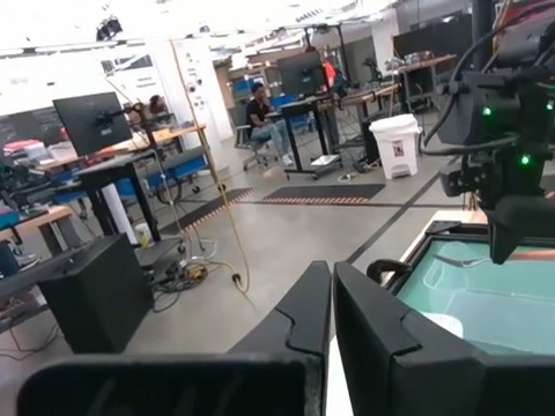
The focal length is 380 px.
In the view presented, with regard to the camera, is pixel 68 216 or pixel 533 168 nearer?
pixel 533 168

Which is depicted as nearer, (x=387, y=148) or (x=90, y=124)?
(x=90, y=124)

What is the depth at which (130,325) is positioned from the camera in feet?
7.743

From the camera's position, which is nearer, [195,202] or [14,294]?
[14,294]

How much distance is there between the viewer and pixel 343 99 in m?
4.600

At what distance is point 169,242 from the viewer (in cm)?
346.4

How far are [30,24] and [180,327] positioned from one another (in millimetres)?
4222

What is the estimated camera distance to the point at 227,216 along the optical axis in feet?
13.572

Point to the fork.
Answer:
(540,254)

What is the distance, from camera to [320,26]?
18.089 feet

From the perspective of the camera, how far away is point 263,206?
13.606ft

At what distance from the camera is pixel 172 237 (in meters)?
3.545

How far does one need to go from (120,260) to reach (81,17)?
409.5 centimetres

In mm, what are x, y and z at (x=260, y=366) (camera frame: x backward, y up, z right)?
(-35, -15, -2)

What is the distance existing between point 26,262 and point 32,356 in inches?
23.96

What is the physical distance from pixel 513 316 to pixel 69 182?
317.2cm

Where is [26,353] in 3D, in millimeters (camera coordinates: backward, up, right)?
(-2484, -942, -1630)

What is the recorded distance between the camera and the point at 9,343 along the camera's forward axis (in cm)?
266.5
